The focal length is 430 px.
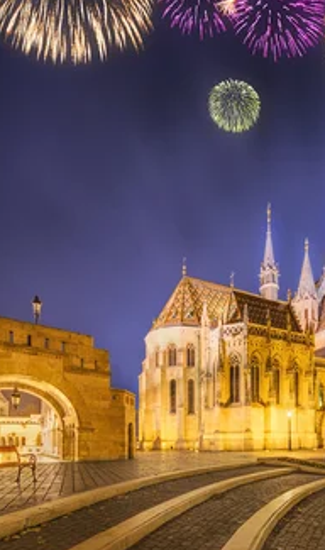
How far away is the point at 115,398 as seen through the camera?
65.8 feet

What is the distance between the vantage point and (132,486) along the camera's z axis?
11249mm

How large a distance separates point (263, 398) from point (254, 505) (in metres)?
25.0

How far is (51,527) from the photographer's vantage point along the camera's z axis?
296 inches

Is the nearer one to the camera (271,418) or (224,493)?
(224,493)

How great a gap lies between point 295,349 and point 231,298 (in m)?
7.38

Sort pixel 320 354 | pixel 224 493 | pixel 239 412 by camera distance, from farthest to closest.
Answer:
1. pixel 320 354
2. pixel 239 412
3. pixel 224 493

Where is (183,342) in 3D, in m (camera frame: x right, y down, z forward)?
(2.14, 6.79, 40.24)

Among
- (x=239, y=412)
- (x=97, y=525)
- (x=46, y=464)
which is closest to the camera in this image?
(x=97, y=525)

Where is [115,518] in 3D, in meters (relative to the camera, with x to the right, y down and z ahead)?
(-0.88, 4.76, 8.00)

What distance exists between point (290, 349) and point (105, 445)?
22.4m

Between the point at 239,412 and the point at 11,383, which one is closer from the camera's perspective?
the point at 11,383

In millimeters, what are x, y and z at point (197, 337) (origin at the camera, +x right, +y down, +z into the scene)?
(3429, 6313, 40227)

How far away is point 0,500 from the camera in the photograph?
931 centimetres

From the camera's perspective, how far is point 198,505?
10119 mm

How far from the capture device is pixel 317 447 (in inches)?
1379

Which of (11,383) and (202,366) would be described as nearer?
(11,383)

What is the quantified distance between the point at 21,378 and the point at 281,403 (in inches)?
948

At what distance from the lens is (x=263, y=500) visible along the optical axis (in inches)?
418

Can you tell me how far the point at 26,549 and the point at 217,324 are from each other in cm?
3344

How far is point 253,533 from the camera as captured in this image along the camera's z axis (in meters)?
6.97

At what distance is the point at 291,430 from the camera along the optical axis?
34058mm

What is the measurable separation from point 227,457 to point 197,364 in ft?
56.7
